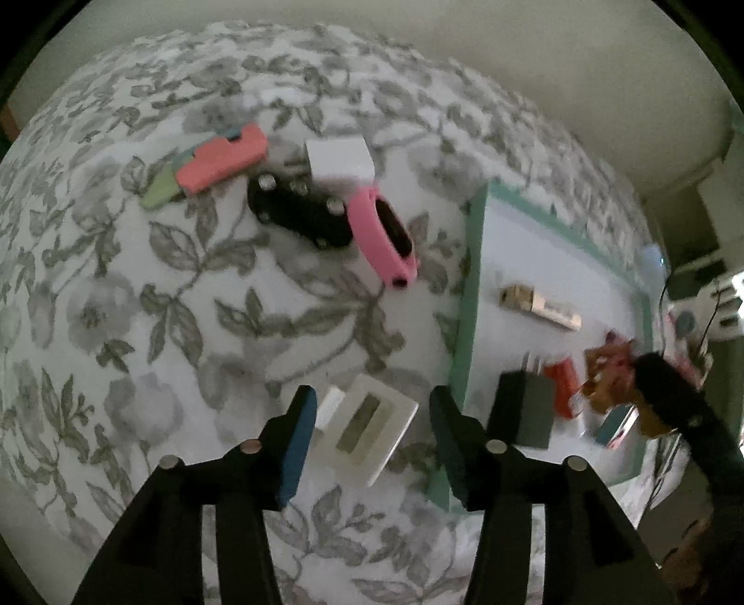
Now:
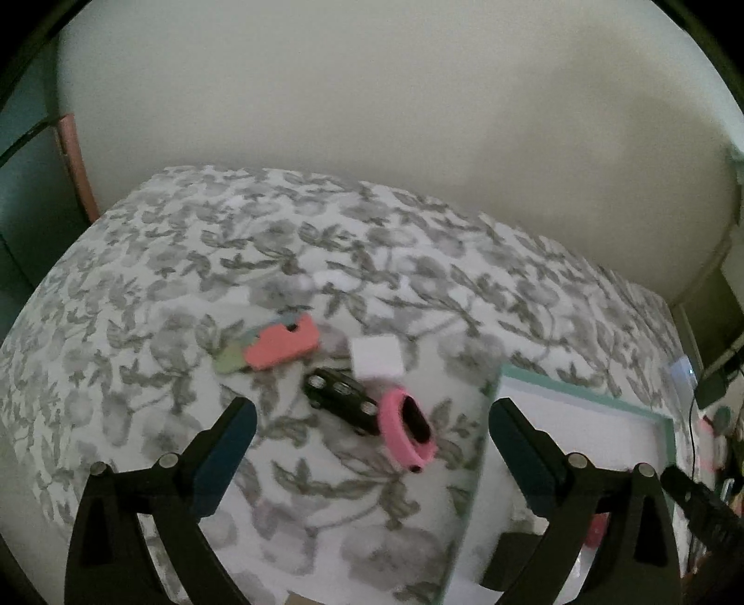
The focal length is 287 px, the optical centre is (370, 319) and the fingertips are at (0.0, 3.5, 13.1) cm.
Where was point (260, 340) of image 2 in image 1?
[195, 158]
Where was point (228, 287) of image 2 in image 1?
[159, 122]
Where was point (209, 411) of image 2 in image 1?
[137, 259]
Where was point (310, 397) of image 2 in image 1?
[257, 211]
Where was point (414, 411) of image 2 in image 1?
[389, 216]
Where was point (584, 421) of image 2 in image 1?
[568, 270]
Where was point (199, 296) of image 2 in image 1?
[126, 140]
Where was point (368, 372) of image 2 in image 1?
[330, 173]
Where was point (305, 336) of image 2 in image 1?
[250, 145]
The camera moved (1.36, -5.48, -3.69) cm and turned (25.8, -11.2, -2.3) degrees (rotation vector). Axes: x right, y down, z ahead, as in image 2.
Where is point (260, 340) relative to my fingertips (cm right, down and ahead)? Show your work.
Same point in image 1: (195, 158)
Lens distortion: too large to triangulate
Estimated depth ~ 24.1 cm
Right of the camera ~ -9.8 cm
Down from the camera ~ 1.9 cm
Offset = (right, down, depth) - fingertips = (-9.8, 1.9, 24.1) - (0.0, 3.5, 13.1) = (-9.8, -1.6, 11.0) cm
Is that point where the fingertips would close? no
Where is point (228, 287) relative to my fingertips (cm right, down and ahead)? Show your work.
Same point in image 1: (159, 122)
Lens distortion: too large to triangulate
Estimated depth ~ 28.6 cm
Right of the camera ~ -15.7 cm
Down from the camera ~ -3.6 cm
Offset = (right, down, depth) - fingertips = (-15.7, -3.6, 28.6) - (0.0, 3.5, 13.1) = (-15.7, -7.1, 15.5) cm
Is that point where the fingertips would close? no
